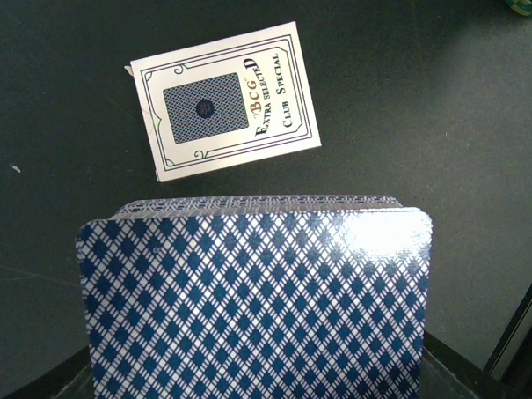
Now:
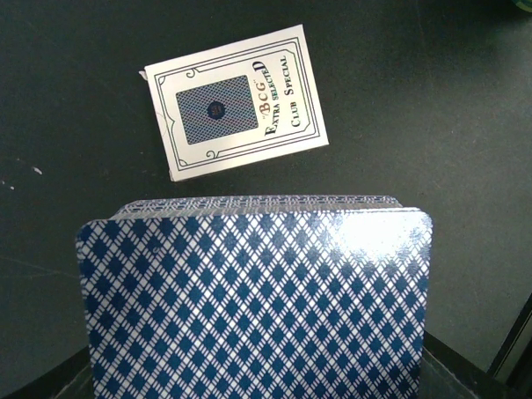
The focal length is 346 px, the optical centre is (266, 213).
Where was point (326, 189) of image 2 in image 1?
[321, 190]
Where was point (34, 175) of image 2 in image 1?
[13, 173]
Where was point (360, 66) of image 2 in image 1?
[353, 66]
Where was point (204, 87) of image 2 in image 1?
[193, 84]
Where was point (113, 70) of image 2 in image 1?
[98, 65]
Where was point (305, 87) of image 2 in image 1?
[297, 86]
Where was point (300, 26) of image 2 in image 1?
[293, 23]
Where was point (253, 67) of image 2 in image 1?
[244, 64]
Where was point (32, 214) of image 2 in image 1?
[10, 214]
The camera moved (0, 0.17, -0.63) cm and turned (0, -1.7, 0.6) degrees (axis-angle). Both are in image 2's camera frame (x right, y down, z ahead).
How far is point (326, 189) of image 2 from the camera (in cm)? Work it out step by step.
In image 1: (321, 190)
Lens distortion: small
Corrected for the turn = (321, 190) rotated by (0, 1.7, -0.6) degrees = (331, 189)
Disparity in x = 331 - 326 = 5 px, too small to triangulate
Depth ~ 20.7 cm
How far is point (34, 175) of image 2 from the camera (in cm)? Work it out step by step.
In image 1: (13, 173)
Lens distortion: small
Corrected for the turn = (13, 173) rotated by (0, 1.7, -0.6) degrees = (28, 176)
Disparity in x = 28 - 34 = -6 px, too small to triangulate
Depth ~ 21.3 cm
